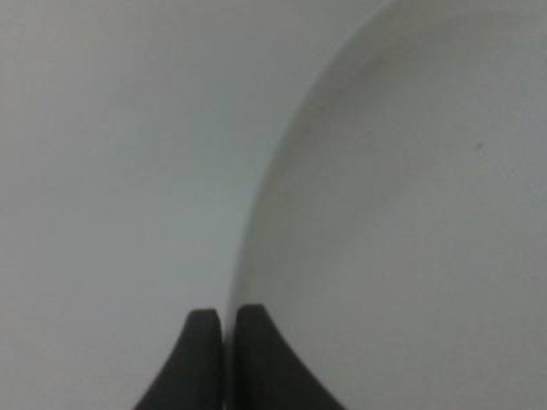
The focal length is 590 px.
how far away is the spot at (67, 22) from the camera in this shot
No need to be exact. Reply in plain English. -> From the viewpoint of this photo, the spot at (67, 22) is 27 centimetres away.
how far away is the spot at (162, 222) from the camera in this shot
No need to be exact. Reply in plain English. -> From the viewpoint of this photo, the spot at (162, 222) is 27 centimetres away.
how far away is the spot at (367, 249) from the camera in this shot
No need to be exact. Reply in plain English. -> From the viewpoint of this photo, the spot at (367, 249) is 15 centimetres away.
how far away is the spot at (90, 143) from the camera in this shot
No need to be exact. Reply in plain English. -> From the viewpoint of this photo, the spot at (90, 143) is 27 centimetres away.
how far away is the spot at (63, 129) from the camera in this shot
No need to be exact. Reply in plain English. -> From the viewpoint of this photo, the spot at (63, 129) is 27 centimetres away.
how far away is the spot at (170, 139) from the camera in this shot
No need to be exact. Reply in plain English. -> From the viewpoint of this photo, the spot at (170, 139) is 28 centimetres away.
